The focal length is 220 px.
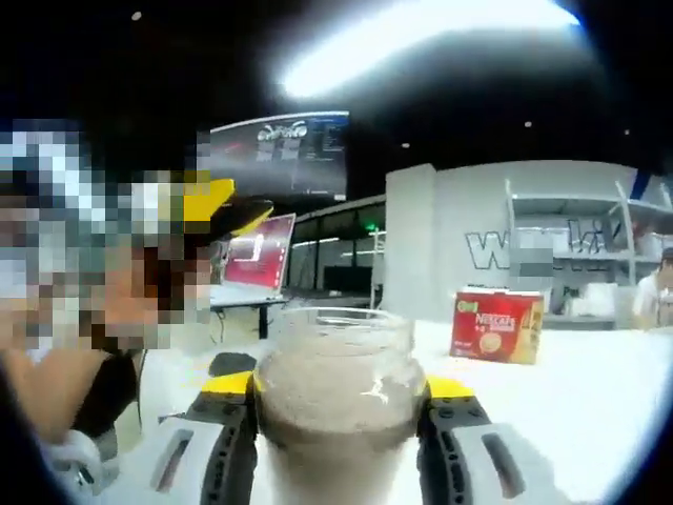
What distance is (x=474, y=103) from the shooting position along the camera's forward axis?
1.39m

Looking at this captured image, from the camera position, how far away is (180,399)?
215 millimetres

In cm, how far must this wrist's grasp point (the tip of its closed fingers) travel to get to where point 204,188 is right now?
15.7

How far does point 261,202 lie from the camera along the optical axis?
17.3cm

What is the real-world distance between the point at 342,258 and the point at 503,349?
3.82 meters

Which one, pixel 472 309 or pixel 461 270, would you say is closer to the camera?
pixel 472 309

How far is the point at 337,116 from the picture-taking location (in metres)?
0.64

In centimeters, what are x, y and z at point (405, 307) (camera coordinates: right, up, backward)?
(83.5, -46.5, -267.7)

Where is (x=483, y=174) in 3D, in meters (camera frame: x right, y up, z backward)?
(1.880, 1.257, -2.247)

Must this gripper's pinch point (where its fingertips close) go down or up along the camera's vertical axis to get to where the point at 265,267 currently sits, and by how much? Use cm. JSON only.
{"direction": "up", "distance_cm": 6.4}

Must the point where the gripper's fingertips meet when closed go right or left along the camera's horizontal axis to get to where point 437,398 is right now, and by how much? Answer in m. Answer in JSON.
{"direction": "right", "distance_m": 0.030}

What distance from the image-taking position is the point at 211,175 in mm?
670

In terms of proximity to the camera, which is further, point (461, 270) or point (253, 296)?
point (461, 270)

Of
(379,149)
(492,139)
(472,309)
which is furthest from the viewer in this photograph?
(379,149)

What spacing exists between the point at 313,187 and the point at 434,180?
8.468 feet

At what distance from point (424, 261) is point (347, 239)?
186.7 centimetres

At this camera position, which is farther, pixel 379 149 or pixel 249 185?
pixel 379 149

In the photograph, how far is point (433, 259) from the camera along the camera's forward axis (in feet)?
8.35

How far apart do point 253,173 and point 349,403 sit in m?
0.75

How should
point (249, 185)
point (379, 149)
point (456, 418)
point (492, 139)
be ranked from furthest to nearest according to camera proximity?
point (379, 149), point (492, 139), point (249, 185), point (456, 418)

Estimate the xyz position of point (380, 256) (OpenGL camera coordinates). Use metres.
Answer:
(0.517, 0.180, -2.743)

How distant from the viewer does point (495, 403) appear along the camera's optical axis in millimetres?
239

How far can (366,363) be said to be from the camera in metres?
0.08

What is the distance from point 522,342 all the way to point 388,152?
2779mm

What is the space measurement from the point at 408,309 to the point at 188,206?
2.75 m

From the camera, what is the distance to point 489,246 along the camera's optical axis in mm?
2215

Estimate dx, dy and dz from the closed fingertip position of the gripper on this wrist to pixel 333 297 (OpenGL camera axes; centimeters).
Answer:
(-6.5, -23.9, -232.1)
